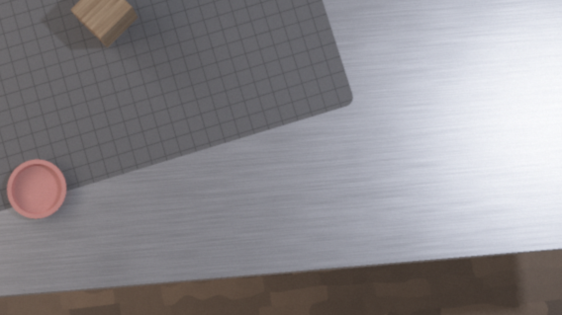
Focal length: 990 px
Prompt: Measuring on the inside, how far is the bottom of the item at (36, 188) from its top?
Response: 0.8 centimetres.

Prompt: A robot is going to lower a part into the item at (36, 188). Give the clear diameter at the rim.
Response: 5.2 centimetres.

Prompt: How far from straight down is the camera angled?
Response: 4°.

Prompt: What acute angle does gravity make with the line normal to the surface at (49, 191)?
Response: 0°.

